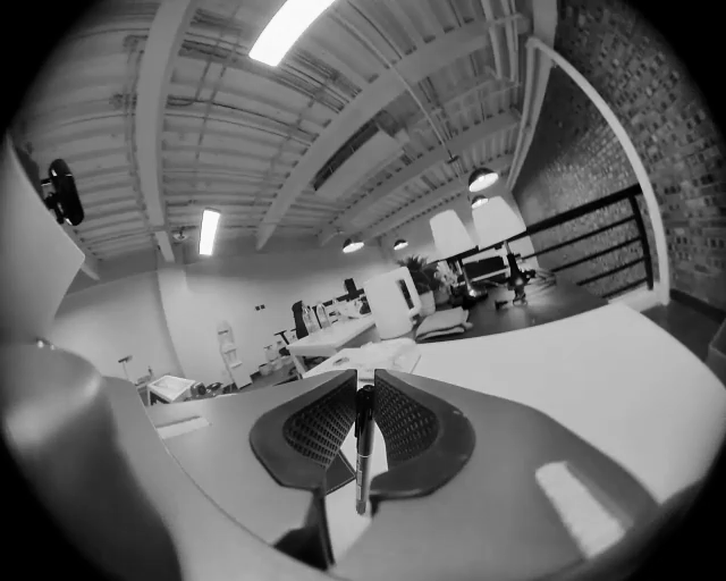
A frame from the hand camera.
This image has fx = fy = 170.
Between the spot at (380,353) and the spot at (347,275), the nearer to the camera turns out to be the spot at (380,353).
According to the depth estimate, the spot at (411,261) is 72.8 cm from the camera.
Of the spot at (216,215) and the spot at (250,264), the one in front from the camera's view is the spot at (216,215).
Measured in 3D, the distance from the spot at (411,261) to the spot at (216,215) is 244.9 cm.
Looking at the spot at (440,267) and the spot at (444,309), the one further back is the spot at (440,267).
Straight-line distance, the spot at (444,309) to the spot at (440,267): 23.9 cm.
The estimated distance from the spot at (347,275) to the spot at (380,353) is 502.3 cm.
